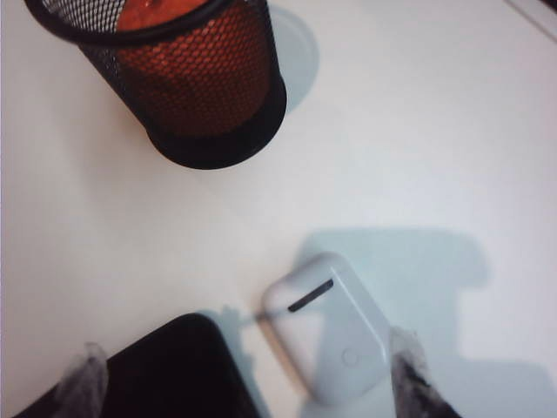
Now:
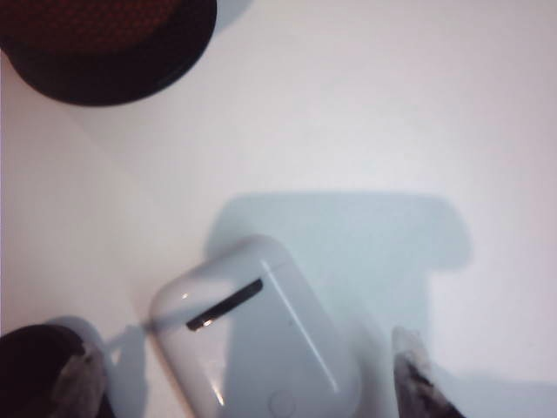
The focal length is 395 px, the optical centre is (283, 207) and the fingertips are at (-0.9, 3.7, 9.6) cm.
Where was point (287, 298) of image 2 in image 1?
[349, 291]
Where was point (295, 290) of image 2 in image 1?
[354, 286]
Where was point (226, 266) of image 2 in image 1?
[308, 272]
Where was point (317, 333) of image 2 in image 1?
[370, 314]
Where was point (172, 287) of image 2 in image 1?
[274, 287]
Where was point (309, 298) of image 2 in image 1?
[363, 291]
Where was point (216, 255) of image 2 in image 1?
[301, 266]
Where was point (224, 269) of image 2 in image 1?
[307, 274]
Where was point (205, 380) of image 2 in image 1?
[301, 344]
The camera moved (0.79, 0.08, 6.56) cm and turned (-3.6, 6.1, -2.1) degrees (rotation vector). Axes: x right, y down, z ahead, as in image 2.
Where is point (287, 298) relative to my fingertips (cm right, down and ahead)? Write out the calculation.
Match in image 1: (349, 291)
Lens distortion: small
Without the rotation = (349, 291) rotated by (3.6, -6.1, 2.1) degrees = (303, 266)
Disparity in y = 266 - 298 = -32 px
Pixels from centre = 266 - 207 = 59 px
Depth = (focal length · move down - pixels from centre · move ahead) / disparity = (395 · 0.08 - 59 · 6.56) / (-32) = (31.6 - 387.04) / (-32) = -355.44 / (-32) = 11.1 cm
Right of the camera = (x - centre x) · depth / focal length = (287 - 283) · 11.1 / 395 = 0.1 cm
Down from the camera = (y - centre y) · depth / focal length = (298 - 207) · 11.1 / 395 = 2.6 cm
From the fingertips = (right, down, depth) - fingertips = (0.1, 2.6, 11.1) - (-0.9, 3.7, 9.6) = (1.0, -1.1, 1.5) cm
Would closing now pinch that exact spot? no
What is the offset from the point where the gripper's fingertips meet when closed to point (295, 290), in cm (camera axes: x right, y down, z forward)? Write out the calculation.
Match in image 1: (354, 286)
Lens distortion: small
Without the rotation = (354, 286) rotated by (3.6, -6.1, 2.1) degrees = (308, 261)
Disparity in y = 261 - 290 = -29 px
Pixels from centre = 261 - 207 = 54 px
Depth = (focal length · move down - pixels from centre · move ahead) / disparity = (395 · 0.08 - 54 · 6.56) / (-29) = (31.6 - 354.24) / (-29) = -322.64 / (-29) = 11.1 cm
Right of the camera = (x - centre x) · depth / focal length = (295 - 283) · 11.1 / 395 = 0.3 cm
Down from the camera = (y - centre y) · depth / focal length = (290 - 207) · 11.1 / 395 = 2.3 cm
From the fingertips = (right, down, depth) - fingertips = (0.3, 2.3, 11.1) - (-0.9, 3.7, 9.6) = (1.2, -1.4, 1.5) cm
Would closing now pinch that exact spot? no
